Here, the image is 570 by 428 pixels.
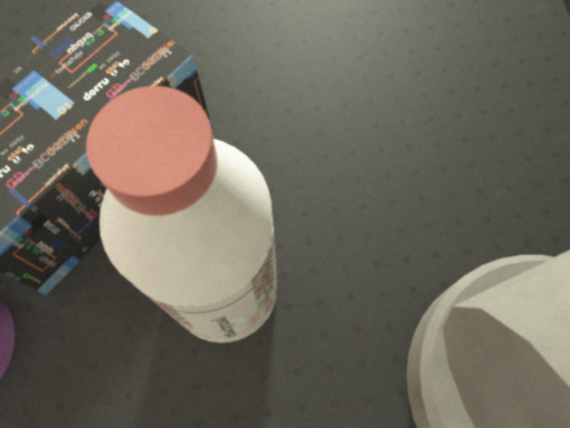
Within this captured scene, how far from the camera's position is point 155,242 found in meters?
0.143

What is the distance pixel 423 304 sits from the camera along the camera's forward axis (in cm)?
27.0

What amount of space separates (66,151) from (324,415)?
17.2 cm

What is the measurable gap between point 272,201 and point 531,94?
0.173 metres

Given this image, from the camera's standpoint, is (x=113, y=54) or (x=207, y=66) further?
(x=207, y=66)

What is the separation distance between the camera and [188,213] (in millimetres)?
137

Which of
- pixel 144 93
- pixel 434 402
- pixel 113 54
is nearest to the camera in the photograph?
pixel 144 93

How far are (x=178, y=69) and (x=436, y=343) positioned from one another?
172 millimetres

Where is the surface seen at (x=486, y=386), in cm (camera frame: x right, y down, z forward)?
(6.7, 5.7, 17.0)

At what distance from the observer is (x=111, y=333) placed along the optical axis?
0.868 feet

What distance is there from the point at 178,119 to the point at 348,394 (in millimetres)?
179

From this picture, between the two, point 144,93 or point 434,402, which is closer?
point 144,93

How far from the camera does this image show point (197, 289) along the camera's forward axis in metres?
0.158

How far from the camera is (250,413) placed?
0.823 ft

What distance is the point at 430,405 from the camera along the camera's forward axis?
221 mm

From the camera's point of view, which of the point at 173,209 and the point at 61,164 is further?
the point at 61,164

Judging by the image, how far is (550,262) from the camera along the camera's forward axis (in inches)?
6.69

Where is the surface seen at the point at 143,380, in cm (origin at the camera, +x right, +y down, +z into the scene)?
(-7.0, 8.3, 25.6)

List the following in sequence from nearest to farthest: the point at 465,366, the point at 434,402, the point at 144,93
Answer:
1. the point at 144,93
2. the point at 465,366
3. the point at 434,402

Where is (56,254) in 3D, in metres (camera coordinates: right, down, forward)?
(-0.113, 0.020, 0.255)

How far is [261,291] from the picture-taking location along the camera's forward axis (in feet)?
0.676

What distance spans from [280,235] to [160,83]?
10.1 cm
